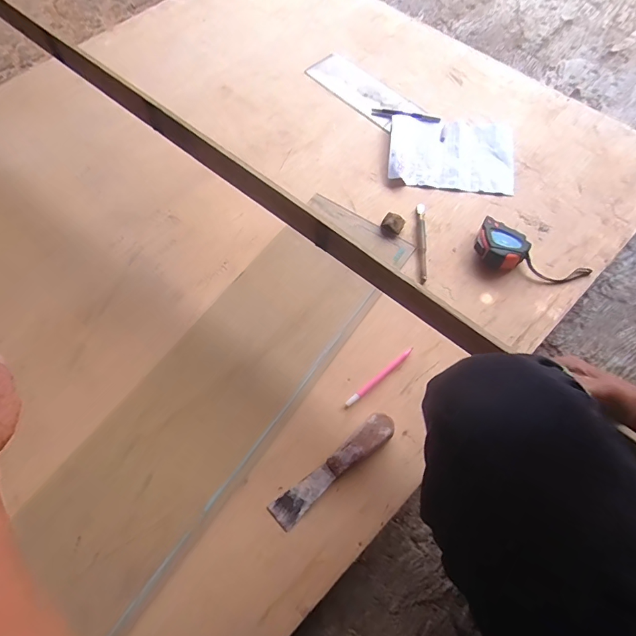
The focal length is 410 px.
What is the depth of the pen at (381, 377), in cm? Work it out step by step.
Opposite edges: (344, 407), (412, 349)
Actual size parallel to the image plane ≈ 13.5 cm
Apparent size = √((412 − 344)² + (407 − 349)²) = 89 px
Depth = focal length × actual size ÷ apparent size = 410 × 13.5 ÷ 89 = 62.2 cm
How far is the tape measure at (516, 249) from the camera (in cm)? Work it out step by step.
Opposite edges: (482, 221), (588, 276)
Actual size parallel to the image plane ≈ 20.0 cm
Apparent size = √((588 − 482)² + (276 − 221)²) = 119 px
Depth = focal length × actual size ÷ apparent size = 410 × 20.0 ÷ 119 = 68.9 cm
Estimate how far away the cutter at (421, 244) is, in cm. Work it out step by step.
Opposite edges: (419, 204), (423, 285)
Actual size parallel to the image plane ≈ 14.3 cm
Apparent size = √((423 − 419)² + (285 − 204)²) = 81 px
Depth = focal length × actual size ÷ apparent size = 410 × 14.3 ÷ 81 = 72.4 cm
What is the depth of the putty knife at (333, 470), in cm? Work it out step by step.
Opposite edges: (276, 521), (390, 416)
Actual size parallel to the image plane ≈ 21.0 cm
Apparent size = √((390 − 276)² + (521 − 416)²) = 155 px
Depth = focal length × actual size ÷ apparent size = 410 × 21.0 ÷ 155 = 55.5 cm
